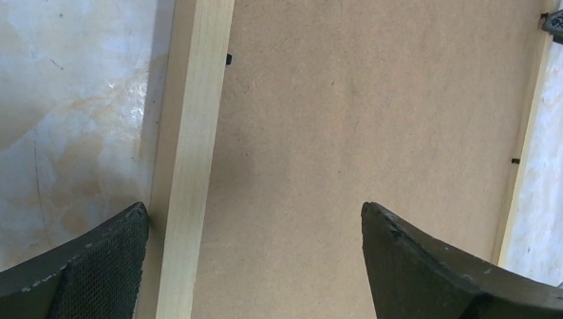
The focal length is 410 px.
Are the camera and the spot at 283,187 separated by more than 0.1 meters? Yes
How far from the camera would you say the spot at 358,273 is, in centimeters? I'd say 24 centimeters.
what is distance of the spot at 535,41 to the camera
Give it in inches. It's about 14 inches away.
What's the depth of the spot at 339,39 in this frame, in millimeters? Somewhere near 195 millimeters.
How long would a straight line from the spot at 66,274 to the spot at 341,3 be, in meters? The distance is about 0.16 meters.
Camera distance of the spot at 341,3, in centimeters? Estimated at 19 centimeters.
